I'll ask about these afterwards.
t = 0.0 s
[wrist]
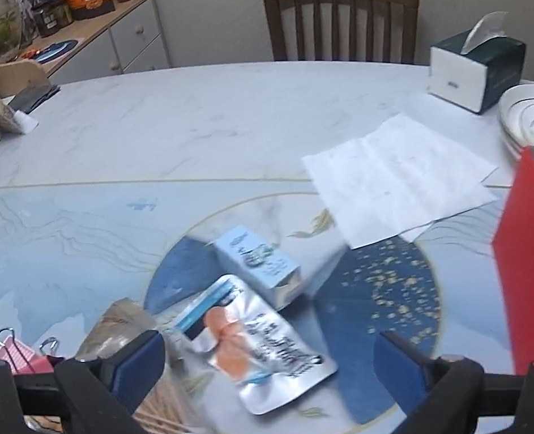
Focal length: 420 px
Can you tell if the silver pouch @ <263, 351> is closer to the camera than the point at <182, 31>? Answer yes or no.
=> Yes.
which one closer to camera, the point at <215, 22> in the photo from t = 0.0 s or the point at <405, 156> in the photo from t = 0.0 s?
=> point at <405, 156> in the photo from t = 0.0 s
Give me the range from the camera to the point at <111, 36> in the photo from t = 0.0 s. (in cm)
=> 99.6
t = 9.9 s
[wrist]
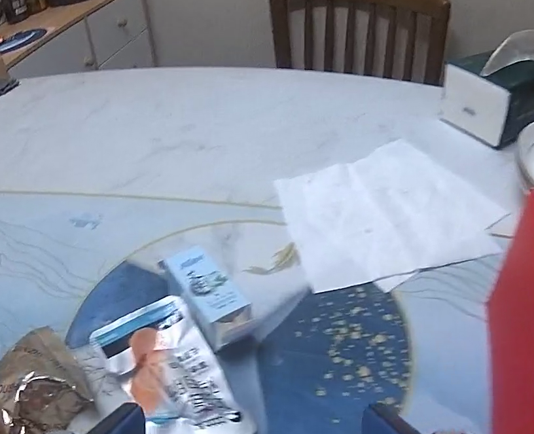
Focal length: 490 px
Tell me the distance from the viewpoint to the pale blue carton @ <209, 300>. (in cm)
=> 31.1
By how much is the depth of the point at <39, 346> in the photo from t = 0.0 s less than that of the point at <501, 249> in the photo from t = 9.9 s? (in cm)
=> 5.5
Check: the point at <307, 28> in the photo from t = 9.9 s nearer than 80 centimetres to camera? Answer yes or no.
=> No.
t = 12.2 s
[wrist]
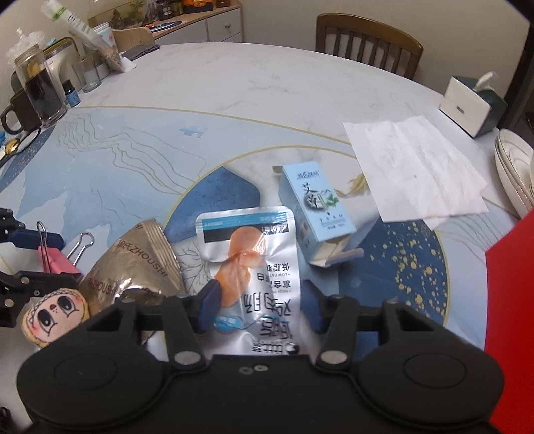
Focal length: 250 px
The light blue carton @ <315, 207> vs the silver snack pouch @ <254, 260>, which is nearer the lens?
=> silver snack pouch
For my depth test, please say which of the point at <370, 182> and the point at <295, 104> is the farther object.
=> point at <295, 104>
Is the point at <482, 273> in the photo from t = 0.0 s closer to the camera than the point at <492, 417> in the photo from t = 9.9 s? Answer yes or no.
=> No.
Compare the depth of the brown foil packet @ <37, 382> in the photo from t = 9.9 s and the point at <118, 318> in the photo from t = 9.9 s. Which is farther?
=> point at <118, 318> in the photo from t = 9.9 s
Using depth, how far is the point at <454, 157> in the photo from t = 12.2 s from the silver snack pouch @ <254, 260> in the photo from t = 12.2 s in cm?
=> 30.2
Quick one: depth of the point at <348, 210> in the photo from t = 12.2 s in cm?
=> 20.7
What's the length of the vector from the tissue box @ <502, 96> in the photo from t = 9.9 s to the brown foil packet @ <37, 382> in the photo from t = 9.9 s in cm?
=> 48.9
